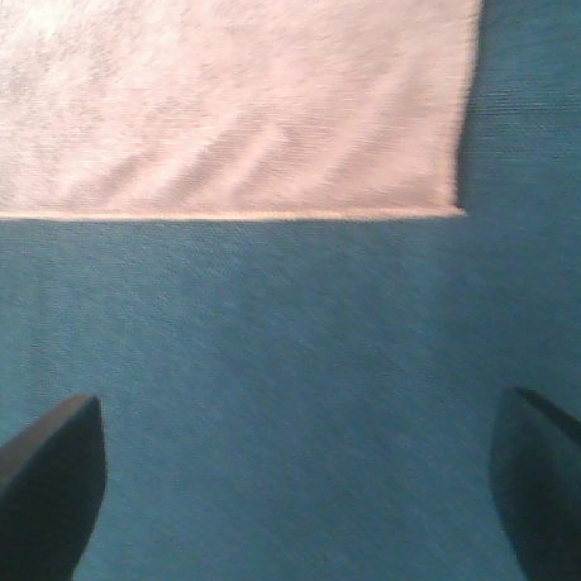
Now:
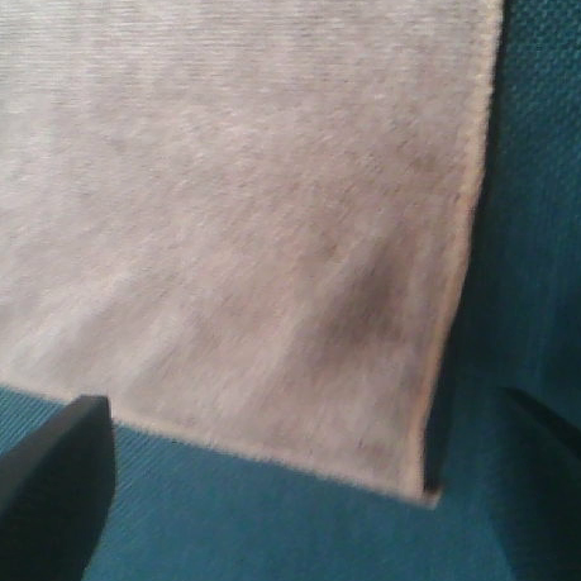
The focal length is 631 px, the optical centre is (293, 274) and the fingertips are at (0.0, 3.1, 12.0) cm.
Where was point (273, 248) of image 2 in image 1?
[343, 75]
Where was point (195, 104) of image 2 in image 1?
out of view
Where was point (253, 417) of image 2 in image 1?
[332, 188]
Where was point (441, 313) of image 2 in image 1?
[458, 87]
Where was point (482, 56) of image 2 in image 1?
out of view
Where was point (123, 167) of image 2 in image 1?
[234, 43]
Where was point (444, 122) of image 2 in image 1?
out of view
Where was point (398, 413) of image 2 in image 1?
[434, 153]
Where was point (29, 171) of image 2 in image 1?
[159, 58]
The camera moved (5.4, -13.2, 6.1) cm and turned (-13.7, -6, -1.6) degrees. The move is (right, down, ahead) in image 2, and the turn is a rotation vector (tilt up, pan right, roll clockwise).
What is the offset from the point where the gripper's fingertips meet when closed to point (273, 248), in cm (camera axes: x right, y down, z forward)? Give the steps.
In image 1: (343, 75)
Lens distortion: small
With the camera's turn undone = (343, 75) rotated by (13.7, 6, 1.6) degrees = (429, -110)
Disparity in y = -110 - 248 = -358 px
Pixels from centre = -110 - 274 = -384 px
Depth = (focal length * move down - pixels from centre * move ahead) / disparity = (631 * (-13.2) - (-384) * 6.1) / (-358) = (-8329.2 - (-2342.4)) / (-358) = -5986.8 / (-358) = 16.7 cm
Right of the camera = (x - centre x) * depth / focal length = (273 - 293) * 16.7 / 631 = -0.5 cm
Down from the camera = (y - centre y) * depth / focal length = (248 - 274) * 16.7 / 631 = -0.7 cm
From the fingertips = (right, down, depth) - fingertips = (-0.5, -0.7, 16.7) - (0.0, 3.1, 12.0) = (-0.5, -3.8, 4.7) cm
Is that point where the fingertips would close? no
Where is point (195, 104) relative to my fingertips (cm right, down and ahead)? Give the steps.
In image 1: out of view, so can't triangulate
Depth ~ 16.9 cm
Right of the camera = (x - centre x) * depth / focal length = (195 - 293) * 16.9 / 631 = -2.6 cm
Down from the camera = (y - centre y) * depth / focal length = (104 - 274) * 16.9 / 631 = -4.6 cm
From the fingertips = (right, down, depth) - fingertips = (-2.6, -4.6, 16.9) - (0.0, 3.1, 12.0) = (-2.6, -7.7, 4.9) cm
Is that point where the fingertips would close? no
